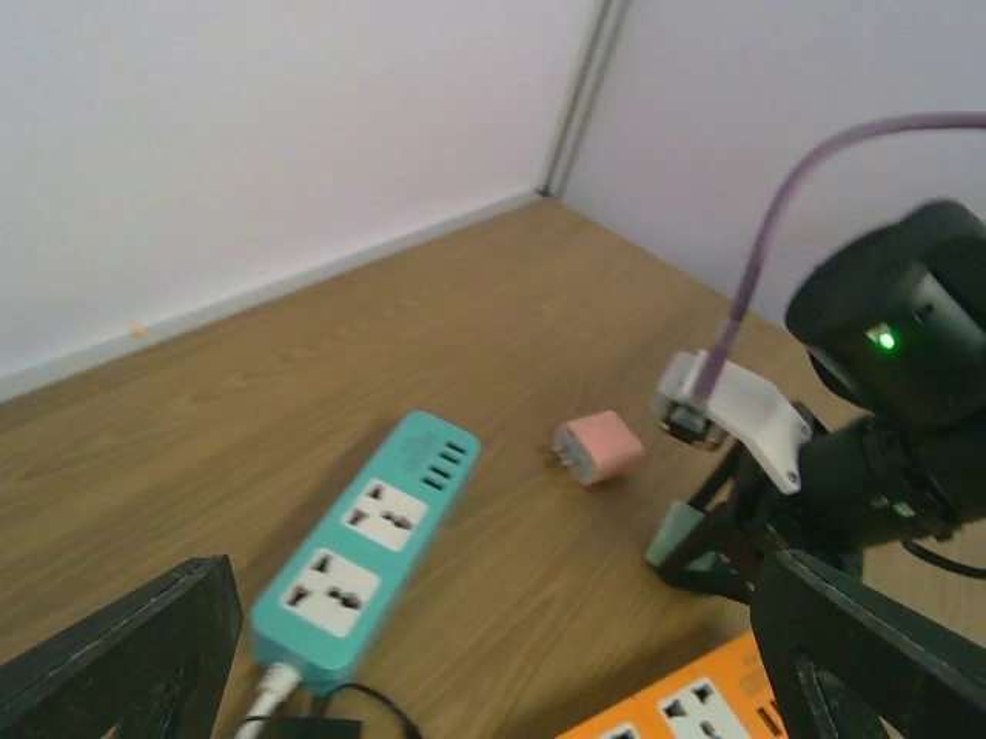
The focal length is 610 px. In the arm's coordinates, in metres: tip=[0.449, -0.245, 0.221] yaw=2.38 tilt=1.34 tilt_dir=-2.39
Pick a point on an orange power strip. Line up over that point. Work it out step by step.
Orange power strip: at (720, 696)
Spot straight below the gripper: below the picture
Error right in the picture ≈ 0.153 m
Error up in the picture ≈ 0.070 m
Picture right, in the arm's axes = (cos(yaw), sin(yaw)) = (cos(2.38), sin(2.38)) = (-0.724, 0.690)
Picture up, in the arm's axes = (-sin(yaw), cos(yaw)) = (-0.690, -0.724)
Move = error right × picture right + error up × picture up = 0.153 × (-0.724, 0.690) + 0.070 × (-0.690, -0.724) = (-0.159, 0.055) m
Goal = tip + move = (0.449, -0.245) + (-0.159, 0.055) = (0.290, -0.190) m
Distance to move = √((-0.159)² + 0.055²) = 0.168 m
Lined up to begin with (within 0.02 m)? 0.168 ≥ 0.02, so no
